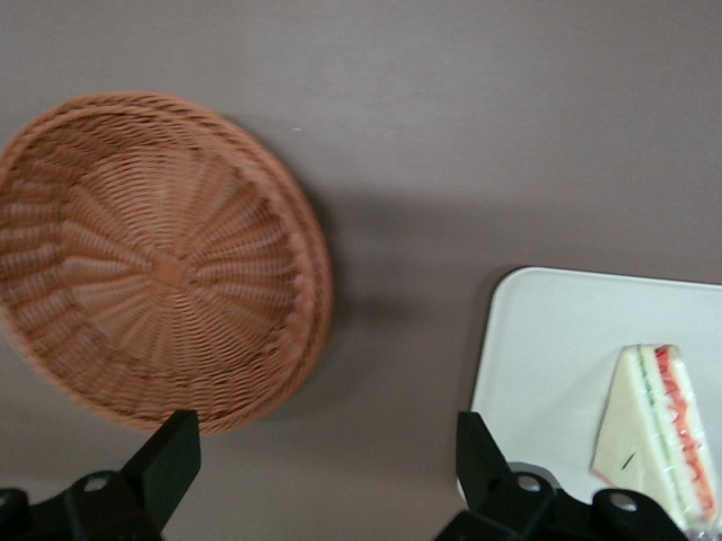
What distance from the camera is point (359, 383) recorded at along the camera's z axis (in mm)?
434

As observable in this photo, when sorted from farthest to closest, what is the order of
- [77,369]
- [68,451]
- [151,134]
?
[68,451] → [77,369] → [151,134]

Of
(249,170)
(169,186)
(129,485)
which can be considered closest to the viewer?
(129,485)

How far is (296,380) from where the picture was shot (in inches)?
14.61

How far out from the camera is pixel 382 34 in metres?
0.339

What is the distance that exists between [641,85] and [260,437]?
47.4 centimetres

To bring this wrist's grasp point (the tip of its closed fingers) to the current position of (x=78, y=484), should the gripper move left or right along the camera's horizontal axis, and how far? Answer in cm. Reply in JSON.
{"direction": "left", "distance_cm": 5.5}

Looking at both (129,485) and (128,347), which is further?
(128,347)

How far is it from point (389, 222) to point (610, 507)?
307 millimetres

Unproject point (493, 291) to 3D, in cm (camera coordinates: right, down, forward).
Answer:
(11.8, 1.4, 39.7)

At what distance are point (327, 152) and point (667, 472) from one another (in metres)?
0.382

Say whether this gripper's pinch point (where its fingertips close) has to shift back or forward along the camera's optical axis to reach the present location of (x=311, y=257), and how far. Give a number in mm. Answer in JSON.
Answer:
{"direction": "forward", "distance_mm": 175}

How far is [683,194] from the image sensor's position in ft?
1.193

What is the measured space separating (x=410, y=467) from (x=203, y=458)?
223 mm

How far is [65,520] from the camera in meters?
0.095

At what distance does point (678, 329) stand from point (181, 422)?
1.422 ft

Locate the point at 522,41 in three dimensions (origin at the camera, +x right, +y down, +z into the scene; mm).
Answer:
(123, -182, 336)

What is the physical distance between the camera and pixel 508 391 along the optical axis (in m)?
0.425

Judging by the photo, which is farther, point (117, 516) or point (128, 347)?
point (128, 347)

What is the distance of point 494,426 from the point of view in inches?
17.24

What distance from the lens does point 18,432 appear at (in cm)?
47.6

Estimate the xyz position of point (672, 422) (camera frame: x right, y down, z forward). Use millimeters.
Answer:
(262, 124, 370)

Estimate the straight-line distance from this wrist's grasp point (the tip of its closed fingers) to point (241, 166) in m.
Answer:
0.213

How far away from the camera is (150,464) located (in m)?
0.114

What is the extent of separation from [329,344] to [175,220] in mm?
179

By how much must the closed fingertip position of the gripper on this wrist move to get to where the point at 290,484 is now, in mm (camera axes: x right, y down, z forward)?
(-68, 175, 313)
